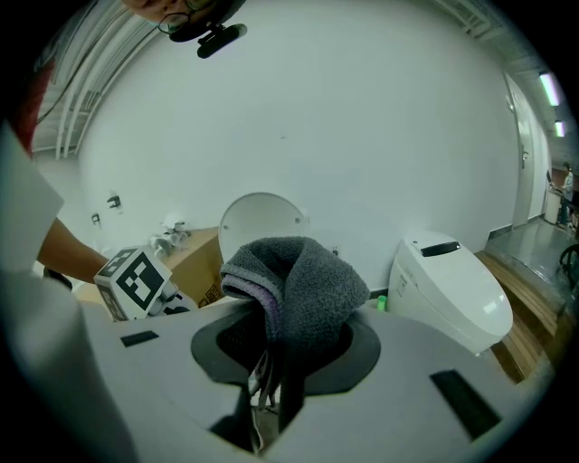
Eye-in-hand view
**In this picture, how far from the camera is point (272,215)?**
It's roughly 45.0 cm from the lens.

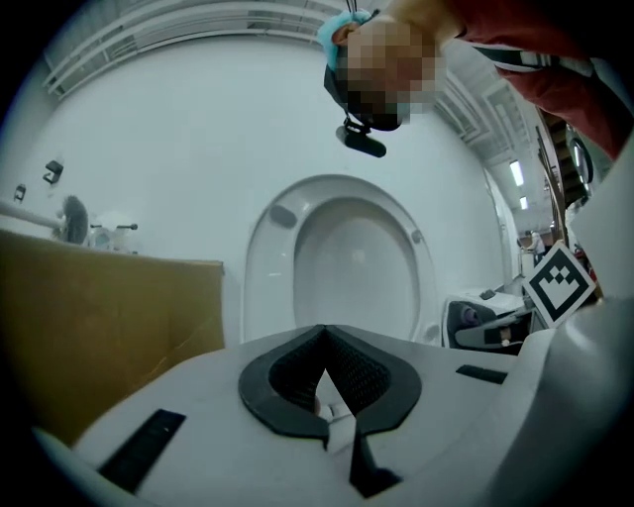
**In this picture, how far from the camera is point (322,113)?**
It's roughly 54.1 cm from the lens.

